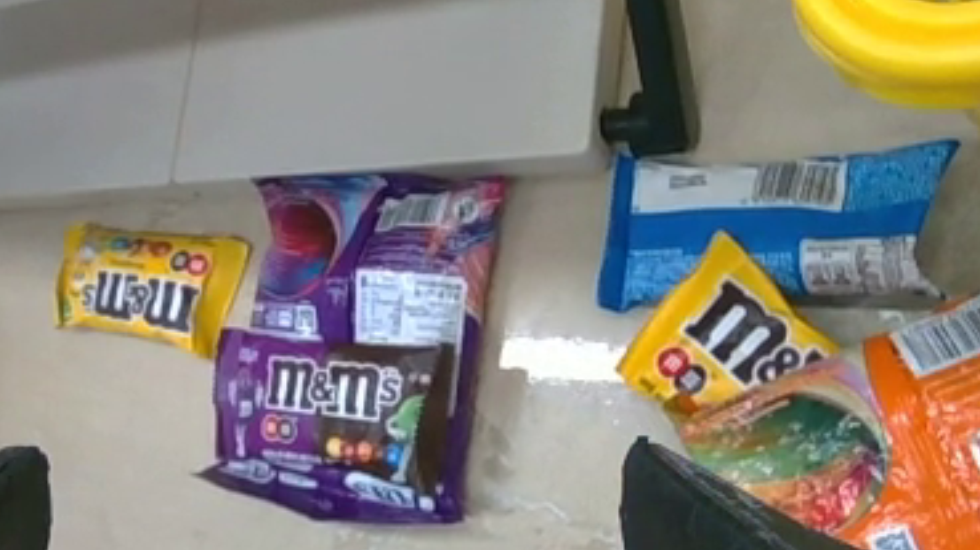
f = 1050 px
### Want the blue packet at (835, 224) closer to the image centre? Push it from which side, right or left?
[A] right [B] left
A

### Do you agree or disagree: the gripper isn't to the right of the blue packet at (835, 224) in the wrist camera image.
[A] agree [B] disagree
A

